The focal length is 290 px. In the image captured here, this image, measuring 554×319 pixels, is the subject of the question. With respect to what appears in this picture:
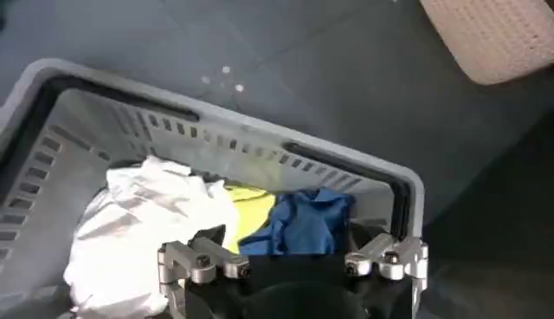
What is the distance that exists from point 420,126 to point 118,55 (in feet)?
2.16

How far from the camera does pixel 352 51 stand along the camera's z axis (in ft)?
2.22

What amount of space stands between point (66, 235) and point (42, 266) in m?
0.04

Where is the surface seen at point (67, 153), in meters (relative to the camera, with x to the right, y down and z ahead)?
(-0.256, -0.011, 0.345)

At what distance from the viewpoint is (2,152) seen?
10.52 inches

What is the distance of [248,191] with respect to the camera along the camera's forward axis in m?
0.45

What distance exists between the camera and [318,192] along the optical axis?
40.6 centimetres

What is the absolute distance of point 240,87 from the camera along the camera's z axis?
1.943 feet

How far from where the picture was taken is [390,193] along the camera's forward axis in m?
0.34

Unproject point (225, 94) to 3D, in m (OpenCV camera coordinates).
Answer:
(-0.106, -0.139, 0.581)

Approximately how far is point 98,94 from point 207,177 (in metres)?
0.20

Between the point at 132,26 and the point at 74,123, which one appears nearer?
the point at 74,123

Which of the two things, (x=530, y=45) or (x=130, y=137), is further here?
(x=530, y=45)

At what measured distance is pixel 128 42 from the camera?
0.57m

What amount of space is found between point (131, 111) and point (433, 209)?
1.914 ft

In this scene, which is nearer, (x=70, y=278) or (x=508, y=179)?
(x=70, y=278)

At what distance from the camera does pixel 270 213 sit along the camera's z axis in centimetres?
44.5
